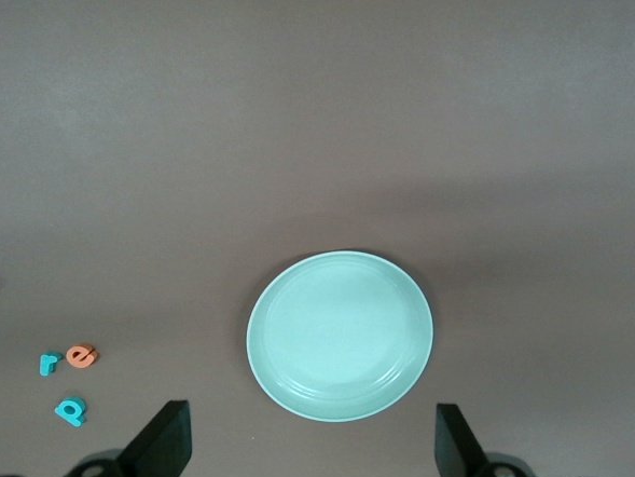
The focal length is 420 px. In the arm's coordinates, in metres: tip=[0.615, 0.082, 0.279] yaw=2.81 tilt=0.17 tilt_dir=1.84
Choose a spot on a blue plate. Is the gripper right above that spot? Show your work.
Blue plate: pixel (340, 334)
Spot straight below the gripper: (305, 251)
Gap right in the image ~ 0.035 m
Gap up in the image ~ -0.096 m
Image right, in the arm's axes = (cos(yaw), sin(yaw)) = (cos(2.81), sin(2.81)) = (-0.946, 0.326)
Image up, in the arm's axes = (-sin(yaw), cos(yaw)) = (-0.326, -0.946)
Move = gap right * image right + gap up * image up = 0.035 * (-0.946, 0.326) + (-0.096) * (-0.326, -0.946) = (-0.002, 0.102) m
Goal = tip + move = (0.615, 0.082) + (-0.002, 0.102) = (0.613, 0.184) m
Distance to move = sqrt((-0.002)**2 + 0.102**2) = 0.102 m
Lined up (within 0.02 m)? 0.102 >= 0.02, so no
